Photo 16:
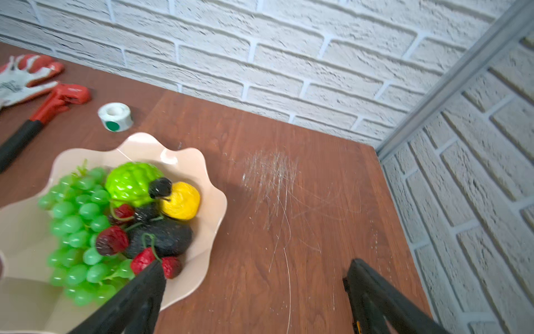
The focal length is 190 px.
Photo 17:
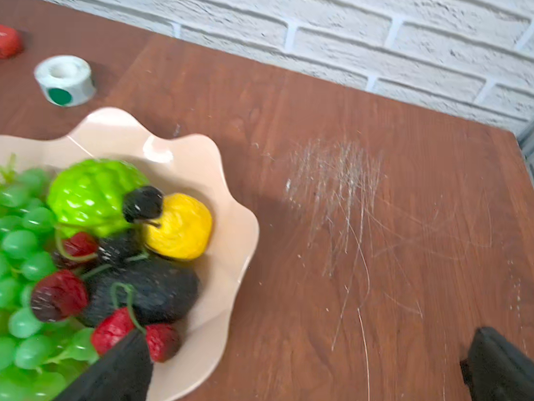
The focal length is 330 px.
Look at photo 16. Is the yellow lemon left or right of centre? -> Left
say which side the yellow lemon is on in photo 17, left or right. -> Left
